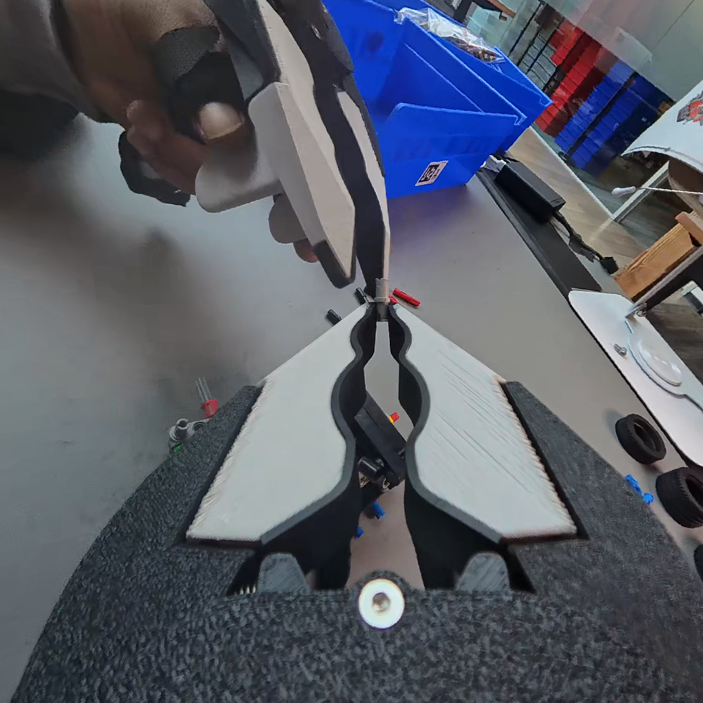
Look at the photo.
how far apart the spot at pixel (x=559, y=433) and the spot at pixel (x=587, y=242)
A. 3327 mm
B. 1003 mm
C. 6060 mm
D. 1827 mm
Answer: A
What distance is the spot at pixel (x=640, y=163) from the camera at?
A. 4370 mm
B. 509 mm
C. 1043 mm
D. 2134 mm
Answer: A
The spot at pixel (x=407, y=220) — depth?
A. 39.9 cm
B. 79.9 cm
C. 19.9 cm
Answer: A
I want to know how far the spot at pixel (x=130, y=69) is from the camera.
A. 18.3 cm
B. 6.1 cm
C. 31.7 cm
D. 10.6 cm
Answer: A
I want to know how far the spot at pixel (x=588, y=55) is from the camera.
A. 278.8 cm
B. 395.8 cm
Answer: B
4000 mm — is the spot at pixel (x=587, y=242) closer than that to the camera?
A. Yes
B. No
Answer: A
